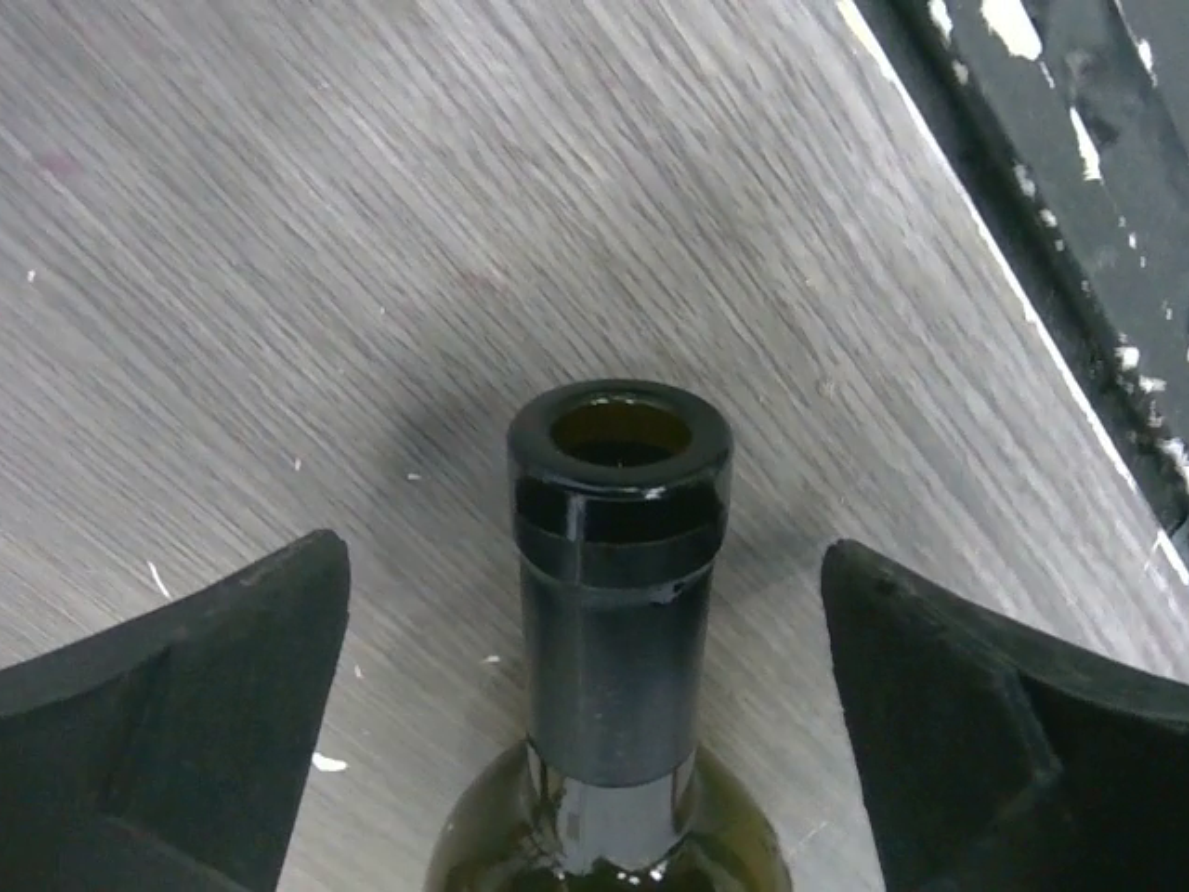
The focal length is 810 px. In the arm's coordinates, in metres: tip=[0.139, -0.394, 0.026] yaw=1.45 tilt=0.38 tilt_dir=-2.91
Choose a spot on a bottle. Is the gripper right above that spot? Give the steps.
Bottle: at (604, 809)
Spot straight below the gripper: (582, 547)
Offset right in the picture ≈ 0.009 m
Offset up in the picture ≈ -0.023 m
Picture right, in the arm's axes = (cos(yaw), sin(yaw)) = (cos(1.45), sin(1.45)) = (0.121, 0.993)
Picture up, in the arm's axes = (-sin(yaw), cos(yaw)) = (-0.993, 0.121)
Move = offset right × picture right + offset up × picture up = 0.009 × (0.121, 0.993) + (-0.023) × (-0.993, 0.121) = (0.024, 0.006) m
Goal = tip + move = (0.139, -0.394) + (0.024, 0.006) = (0.163, -0.388) m
Length of the move = √(0.024² + 0.006²) = 0.025 m
Lined up (within 0.02 m)? 0.025 ≥ 0.02, so no
